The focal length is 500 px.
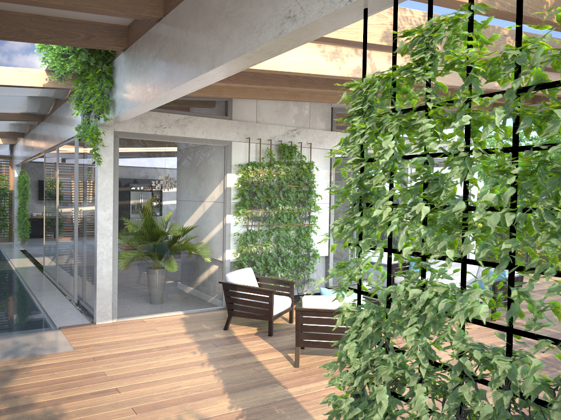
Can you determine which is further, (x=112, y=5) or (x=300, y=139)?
(x=300, y=139)

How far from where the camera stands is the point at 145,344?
234 inches

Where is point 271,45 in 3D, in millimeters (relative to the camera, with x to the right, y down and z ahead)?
(-53, -1002, 3027)

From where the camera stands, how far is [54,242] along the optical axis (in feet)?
32.5

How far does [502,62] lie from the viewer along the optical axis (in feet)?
6.13

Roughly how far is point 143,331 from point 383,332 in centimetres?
493

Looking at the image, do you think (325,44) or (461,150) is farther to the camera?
(325,44)

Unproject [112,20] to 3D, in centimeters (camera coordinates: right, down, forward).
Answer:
(-181, -205, 539)

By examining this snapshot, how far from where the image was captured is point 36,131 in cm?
1229

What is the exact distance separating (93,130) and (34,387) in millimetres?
3203

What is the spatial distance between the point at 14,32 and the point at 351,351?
4682mm

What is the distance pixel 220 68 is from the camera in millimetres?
3613

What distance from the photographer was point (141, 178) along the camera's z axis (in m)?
7.13

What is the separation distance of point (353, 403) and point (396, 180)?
1.10 metres

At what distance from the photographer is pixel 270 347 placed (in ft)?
19.4

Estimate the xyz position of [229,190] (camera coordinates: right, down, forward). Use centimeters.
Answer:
(-80, -31, 784)

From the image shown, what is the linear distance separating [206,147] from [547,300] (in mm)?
6639

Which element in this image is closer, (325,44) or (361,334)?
(361,334)

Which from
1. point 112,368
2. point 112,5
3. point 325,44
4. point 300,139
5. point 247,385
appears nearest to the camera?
point 112,5

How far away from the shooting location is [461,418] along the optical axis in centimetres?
194

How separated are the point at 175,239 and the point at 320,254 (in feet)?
8.95

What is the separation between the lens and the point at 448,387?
1.95 m

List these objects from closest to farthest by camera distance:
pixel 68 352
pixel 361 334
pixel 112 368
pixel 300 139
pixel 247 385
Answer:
pixel 361 334 → pixel 247 385 → pixel 112 368 → pixel 68 352 → pixel 300 139
